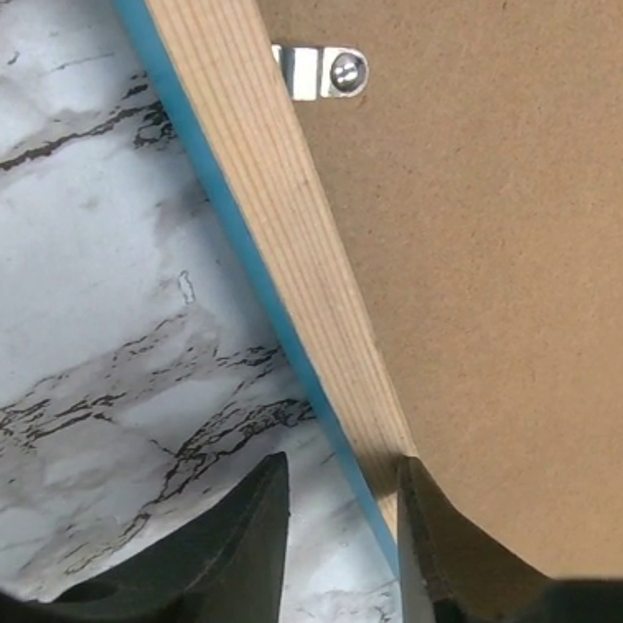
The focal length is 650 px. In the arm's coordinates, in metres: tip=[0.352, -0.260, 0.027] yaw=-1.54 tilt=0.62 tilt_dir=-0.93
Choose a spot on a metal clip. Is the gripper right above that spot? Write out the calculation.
Metal clip: pixel (318, 71)
Going straight down, the gripper lands at: (337, 466)
Error right in the image ≈ -0.002 m
Error up in the image ≈ 0.083 m
Image right, in the arm's axes = (cos(yaw), sin(yaw)) = (cos(-1.54), sin(-1.54)) = (0.031, -1.000)
Image up, in the arm's axes = (-sin(yaw), cos(yaw)) = (1.000, 0.031)
Move = error right × image right + error up × image up = -0.002 × (0.031, -1.000) + 0.083 × (1.000, 0.031) = (0.083, 0.005) m
Target = tip + move = (0.352, -0.260) + (0.083, 0.005) = (0.435, -0.255) m
Distance to move = √(0.083² + 0.005²) = 0.083 m
Lined up (within 0.02 m)? 0.083 ≥ 0.02, so no
